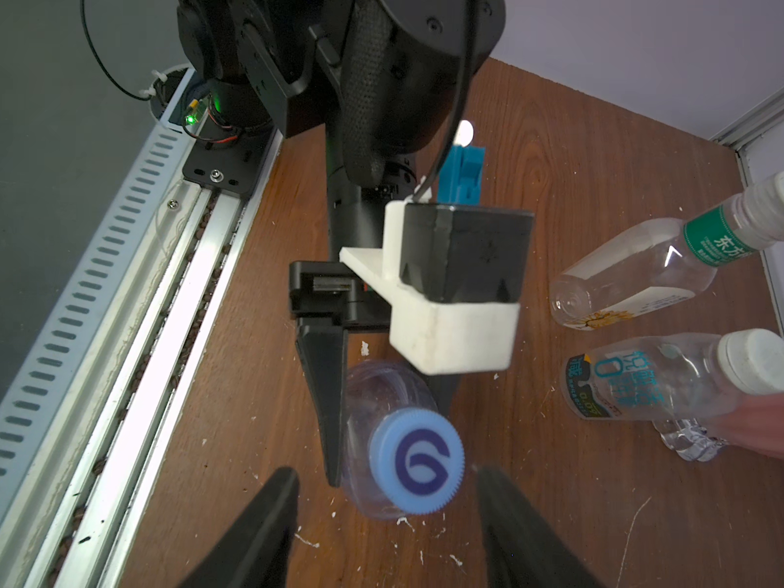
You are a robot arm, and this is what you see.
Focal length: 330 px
To get my fingers lined up with the blue cap at (415, 448), which way and how far do I move sideways? Tell me briefly. From here, 1.4 centimeters right.
What's the distance from the claw tips to the white cap at (755, 356)? Tell me briefly. Around 29.4 centimeters, I'd say.
In this picture, how far from the camera is the blue cap at (415, 448)? Tell me briefly. Depth: 11.6 centimeters.
